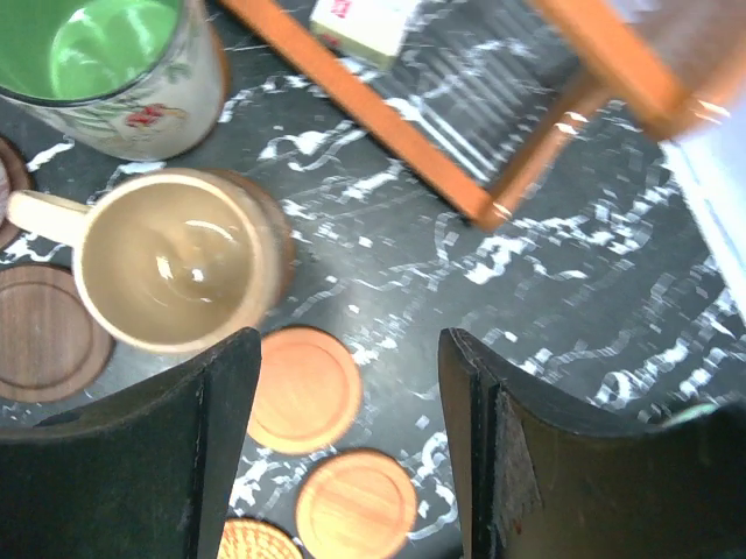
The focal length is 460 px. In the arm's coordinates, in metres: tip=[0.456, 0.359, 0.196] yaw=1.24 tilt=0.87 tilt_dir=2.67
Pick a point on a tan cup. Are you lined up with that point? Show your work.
Tan cup: at (180, 267)
Spot straight below the gripper: (315, 301)
Error right in the picture: about -0.089 m
Error up in the picture: about 0.024 m
Picture right, in the arm's axes = (cos(yaw), sin(yaw)) = (cos(1.24), sin(1.24)) = (0.325, 0.946)
Picture up, in the arm's axes = (-sin(yaw), cos(yaw)) = (-0.946, 0.325)
Move = error right * picture right + error up * picture up = -0.089 * (0.325, 0.946) + 0.024 * (-0.946, 0.325) = (-0.052, -0.076) m
Goal = tip + move = (0.456, 0.359) + (-0.052, -0.076) = (0.404, 0.283) m
Distance to move = sqrt((-0.052)^2 + (-0.076)^2) = 0.092 m
Lined up (within 0.02 m)? 0.092 >= 0.02, so no
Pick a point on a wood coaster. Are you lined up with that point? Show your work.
Wood coaster: at (356, 509)
Spot straight below the gripper: (315, 301)
Error right in the picture: about 0.029 m
Error up in the picture: about -0.154 m
Picture right, in the arm's axes = (cos(yaw), sin(yaw)) = (cos(1.24), sin(1.24)) = (0.325, 0.946)
Picture up, in the arm's axes = (-sin(yaw), cos(yaw)) = (-0.946, 0.325)
Move = error right * picture right + error up * picture up = 0.029 * (0.325, 0.946) + (-0.154) * (-0.946, 0.325) = (0.155, -0.023) m
Goal = tip + move = (0.456, 0.359) + (0.155, -0.023) = (0.611, 0.336) m
Distance to move = sqrt(0.155^2 + (-0.023)^2) = 0.157 m
Lined up (within 0.02 m)? 0.157 >= 0.02, so no
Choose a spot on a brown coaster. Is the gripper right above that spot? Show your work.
Brown coaster: at (309, 390)
Spot straight below the gripper: (315, 301)
Error right in the picture: about -0.005 m
Error up in the picture: about -0.063 m
Picture right, in the arm's axes = (cos(yaw), sin(yaw)) = (cos(1.24), sin(1.24)) = (0.325, 0.946)
Picture up, in the arm's axes = (-sin(yaw), cos(yaw)) = (-0.946, 0.325)
Move = error right * picture right + error up * picture up = -0.005 * (0.325, 0.946) + (-0.063) * (-0.946, 0.325) = (0.058, -0.025) m
Goal = tip + move = (0.456, 0.359) + (0.058, -0.025) = (0.514, 0.334) m
Distance to move = sqrt(0.058^2 + (-0.025)^2) = 0.063 m
Lined up (within 0.02 m)? 0.063 >= 0.02, so no
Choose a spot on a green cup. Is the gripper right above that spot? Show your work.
Green cup: at (128, 61)
Spot straight below the gripper: (315, 301)
Error right in the picture: about -0.115 m
Error up in the picture: about 0.150 m
Picture right, in the arm's axes = (cos(yaw), sin(yaw)) = (cos(1.24), sin(1.24)) = (0.325, 0.946)
Picture up, in the arm's axes = (-sin(yaw), cos(yaw)) = (-0.946, 0.325)
Move = error right * picture right + error up * picture up = -0.115 * (0.325, 0.946) + 0.150 * (-0.946, 0.325) = (-0.179, -0.060) m
Goal = tip + move = (0.456, 0.359) + (-0.179, -0.060) = (0.277, 0.299) m
Distance to move = sqrt((-0.179)^2 + (-0.060)^2) = 0.189 m
Lined up (within 0.02 m)? 0.189 >= 0.02, so no
